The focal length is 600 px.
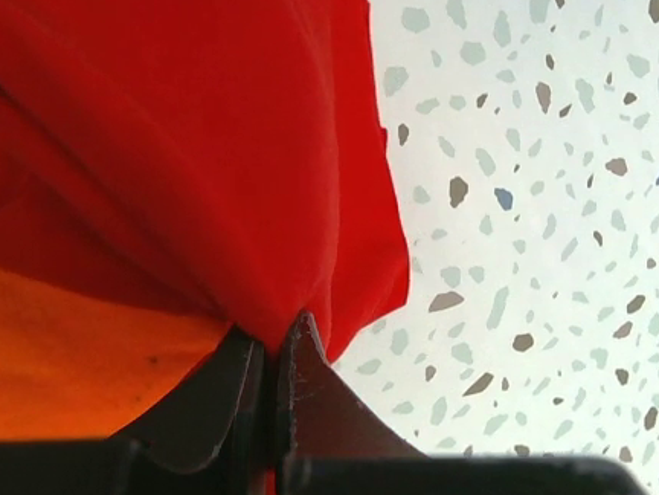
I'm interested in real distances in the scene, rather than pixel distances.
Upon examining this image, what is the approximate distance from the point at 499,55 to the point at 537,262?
146 mm

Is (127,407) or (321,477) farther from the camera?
(127,407)

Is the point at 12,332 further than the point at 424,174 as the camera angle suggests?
No

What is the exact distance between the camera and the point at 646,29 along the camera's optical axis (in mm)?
420

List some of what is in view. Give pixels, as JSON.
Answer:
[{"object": "red t-shirt", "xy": [179, 112]}]

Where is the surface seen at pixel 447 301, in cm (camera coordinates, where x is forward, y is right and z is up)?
(40.1, 7.8, -3.6)

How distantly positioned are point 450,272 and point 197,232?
272mm

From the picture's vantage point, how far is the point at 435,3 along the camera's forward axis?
34.8cm

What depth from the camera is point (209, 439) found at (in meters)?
0.07

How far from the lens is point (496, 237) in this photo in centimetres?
40.6

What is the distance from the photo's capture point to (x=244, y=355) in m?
0.11

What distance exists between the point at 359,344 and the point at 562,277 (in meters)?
0.17

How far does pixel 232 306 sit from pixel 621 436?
47.3cm

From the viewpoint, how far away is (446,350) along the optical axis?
41.0cm

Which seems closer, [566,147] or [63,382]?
[63,382]

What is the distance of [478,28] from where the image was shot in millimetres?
364

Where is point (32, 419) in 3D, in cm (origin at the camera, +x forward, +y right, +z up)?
(27.6, -13.9, -8.0)

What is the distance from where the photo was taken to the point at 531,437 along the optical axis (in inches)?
18.22
